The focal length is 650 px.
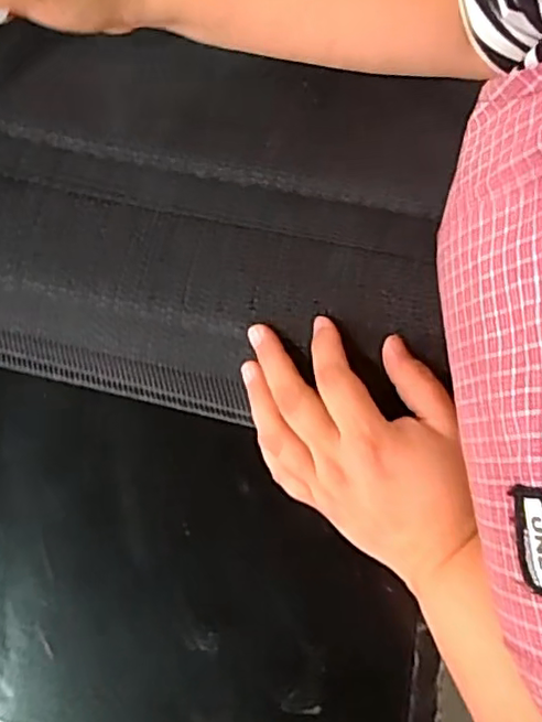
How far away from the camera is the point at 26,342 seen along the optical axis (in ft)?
1.332

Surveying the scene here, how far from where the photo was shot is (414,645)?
411mm

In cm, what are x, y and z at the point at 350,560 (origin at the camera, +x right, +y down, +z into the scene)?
(4.6, 11.2, 41.3)

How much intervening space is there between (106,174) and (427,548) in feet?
0.962

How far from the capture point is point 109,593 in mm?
406

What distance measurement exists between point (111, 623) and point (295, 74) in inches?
13.89

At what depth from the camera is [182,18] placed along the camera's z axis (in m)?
0.358

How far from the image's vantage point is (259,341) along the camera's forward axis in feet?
1.288

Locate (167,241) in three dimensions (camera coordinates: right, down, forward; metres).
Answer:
(-0.068, -0.080, 0.411)

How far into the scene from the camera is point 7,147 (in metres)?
0.401

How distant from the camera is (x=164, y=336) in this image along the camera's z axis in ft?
1.332

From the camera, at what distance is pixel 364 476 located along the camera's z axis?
1.180 ft

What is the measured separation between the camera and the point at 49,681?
1.305ft

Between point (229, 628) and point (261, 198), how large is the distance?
0.839 ft

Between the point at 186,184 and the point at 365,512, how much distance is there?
0.224 metres

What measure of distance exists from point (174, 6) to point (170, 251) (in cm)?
14.9

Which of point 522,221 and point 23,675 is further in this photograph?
point 23,675

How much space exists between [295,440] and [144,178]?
0.628 ft

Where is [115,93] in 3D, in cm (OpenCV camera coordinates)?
(-10.5, -18.0, 40.4)

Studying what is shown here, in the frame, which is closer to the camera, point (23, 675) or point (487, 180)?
point (487, 180)
